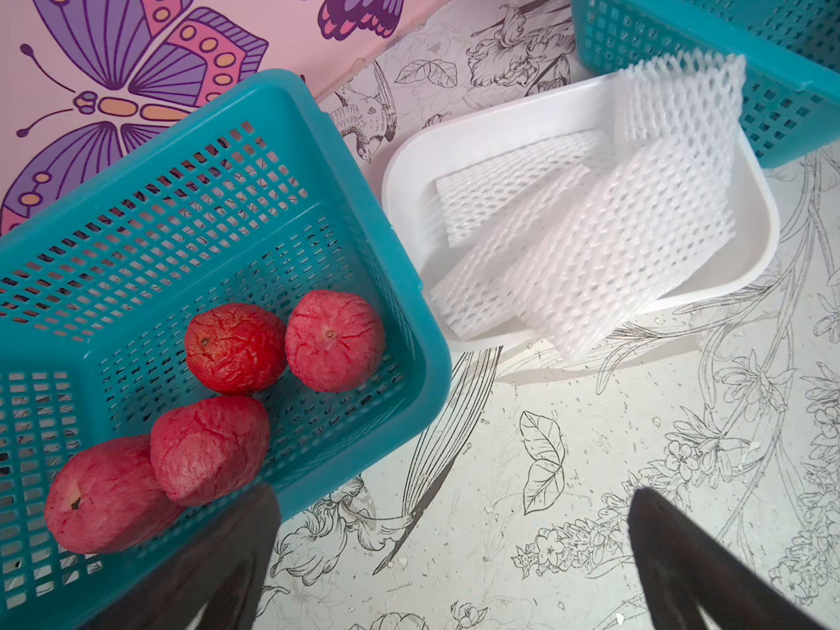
> Along the gripper's pointing direction, would the teal plastic basket @ 239,211 lie beyond a 40 centimetres advance?
Nope.
> From the wrist camera, does the teal plastic basket @ 239,211 show up left or right of the gripper?
Left.
> How far do the fingertips need to slide left or right to match up with the white plastic tub @ 462,142?
Right by 0.6 centimetres.
> How far ahead of your fingertips is the white plastic tub @ 462,142, counting only the way the gripper faces?
Approx. 24.1 centimetres.
